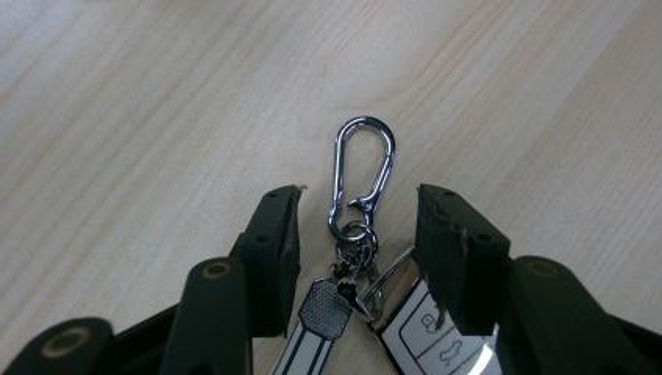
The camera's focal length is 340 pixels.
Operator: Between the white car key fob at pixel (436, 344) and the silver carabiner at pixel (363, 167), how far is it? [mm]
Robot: Approx. 65 mm.
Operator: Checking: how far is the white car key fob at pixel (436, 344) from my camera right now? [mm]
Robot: Approx. 112 mm.
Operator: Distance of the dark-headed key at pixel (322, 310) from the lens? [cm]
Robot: Approx. 11.5 cm.
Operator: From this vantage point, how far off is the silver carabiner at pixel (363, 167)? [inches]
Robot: Approx. 5.0 in.
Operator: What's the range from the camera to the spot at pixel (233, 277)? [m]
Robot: Approx. 0.064 m.
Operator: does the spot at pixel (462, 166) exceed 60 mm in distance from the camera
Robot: Yes.
